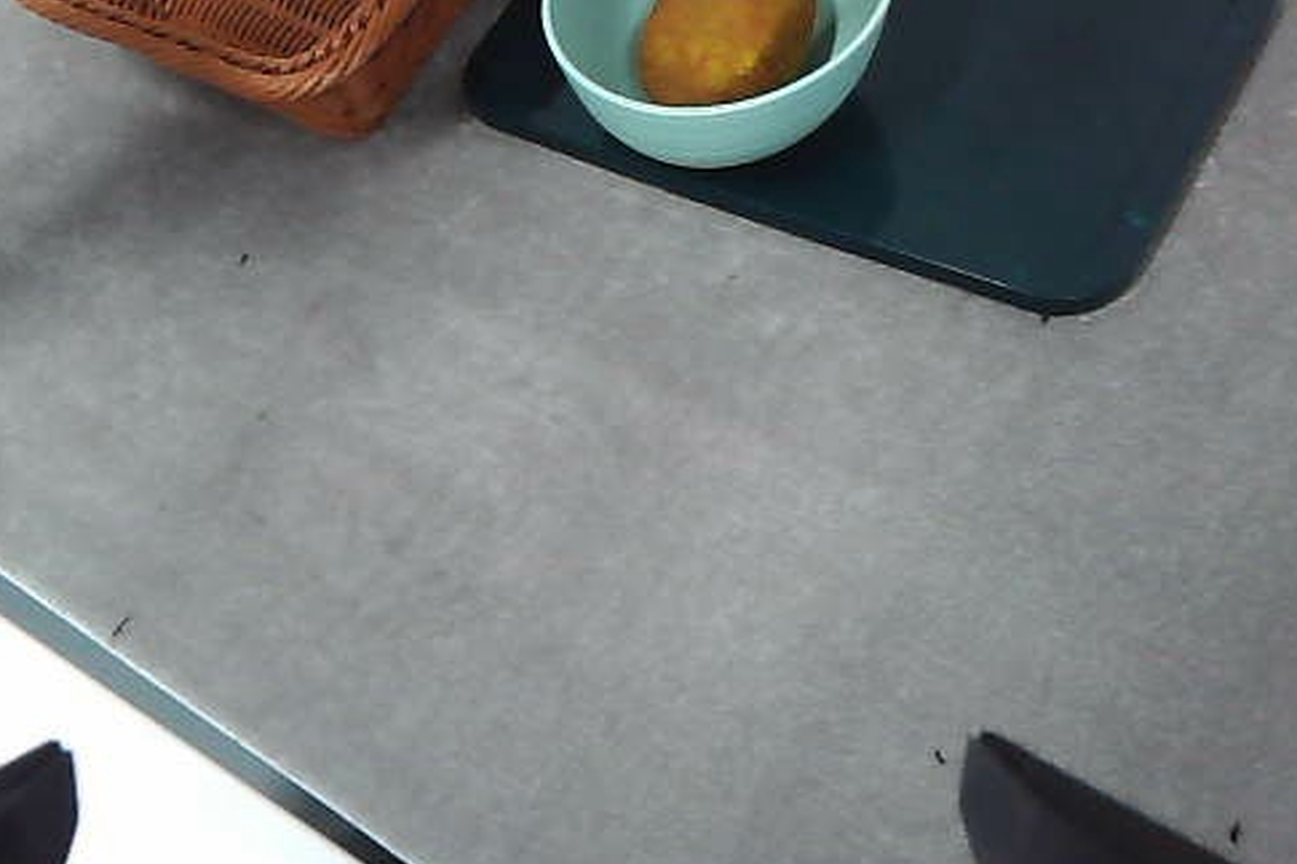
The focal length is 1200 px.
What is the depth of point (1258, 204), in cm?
39.1
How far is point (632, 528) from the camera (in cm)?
39.3
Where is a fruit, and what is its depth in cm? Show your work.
Position in the image: (726, 36)
Edges: (648, 21), (814, 21)
Size in the image = 814 - 648 = 166 px
Actual size ≈ 5.7 cm
Depth = focal length * actual size / size in the image = 1200 * 5.7 / 166 = 41.2 cm
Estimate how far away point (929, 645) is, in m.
0.354
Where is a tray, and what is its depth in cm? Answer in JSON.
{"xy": [1017, 143], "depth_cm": 41.9}
